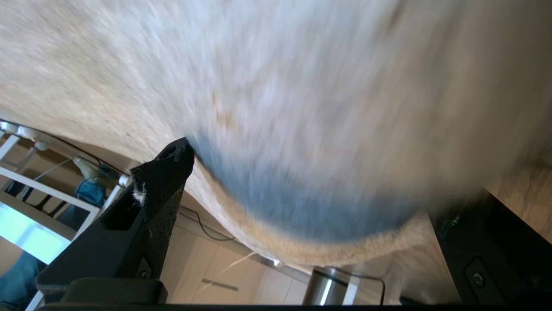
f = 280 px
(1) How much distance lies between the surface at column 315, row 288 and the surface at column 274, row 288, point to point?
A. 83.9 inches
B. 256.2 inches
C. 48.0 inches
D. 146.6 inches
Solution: A. 83.9 inches
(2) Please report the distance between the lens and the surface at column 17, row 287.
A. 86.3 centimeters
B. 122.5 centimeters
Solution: B. 122.5 centimeters
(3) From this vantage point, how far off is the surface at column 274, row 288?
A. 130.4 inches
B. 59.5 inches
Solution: A. 130.4 inches
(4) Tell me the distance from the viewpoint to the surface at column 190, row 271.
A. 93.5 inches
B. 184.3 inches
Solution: A. 93.5 inches
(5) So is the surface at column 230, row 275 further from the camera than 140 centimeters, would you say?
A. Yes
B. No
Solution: A. Yes
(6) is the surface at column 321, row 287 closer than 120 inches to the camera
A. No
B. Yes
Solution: B. Yes
